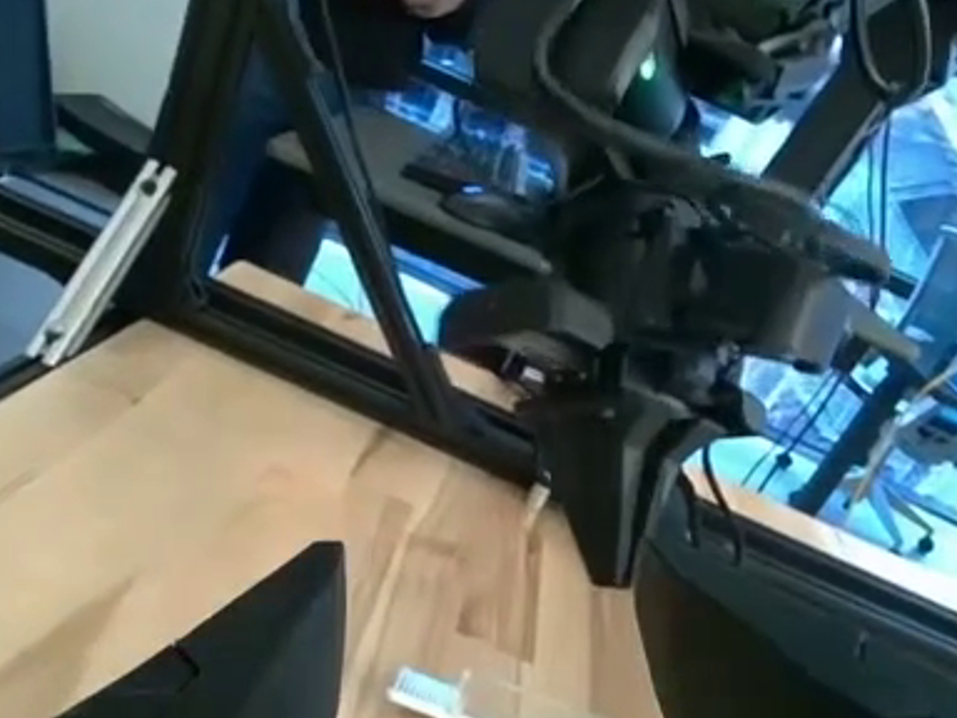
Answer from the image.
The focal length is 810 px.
fingertip offset to the toothbrush at pixel (419,691):
left by 15 millimetres, down by 185 millimetres, forward by 206 millimetres
